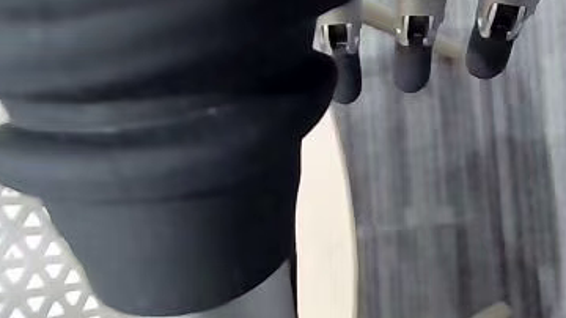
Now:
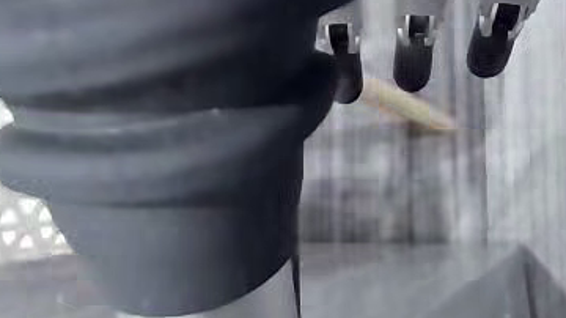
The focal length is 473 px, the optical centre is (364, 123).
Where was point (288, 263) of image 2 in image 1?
on the gripper
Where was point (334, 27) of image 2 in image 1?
on the gripper
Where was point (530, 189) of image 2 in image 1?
out of view
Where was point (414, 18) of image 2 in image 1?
on the gripper
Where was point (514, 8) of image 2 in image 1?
on the gripper
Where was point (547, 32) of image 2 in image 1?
out of view
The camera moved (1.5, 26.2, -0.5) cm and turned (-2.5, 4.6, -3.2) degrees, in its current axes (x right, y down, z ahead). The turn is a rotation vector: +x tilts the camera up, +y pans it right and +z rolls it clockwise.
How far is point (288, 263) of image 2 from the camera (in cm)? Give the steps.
Same point in image 1: it moves with the camera, so can't triangulate
Depth by eye ≈ 6.7 cm
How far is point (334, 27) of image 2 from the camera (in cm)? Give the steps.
Same point in image 1: it moves with the camera, so can't triangulate
Depth by eye ≈ 16.1 cm
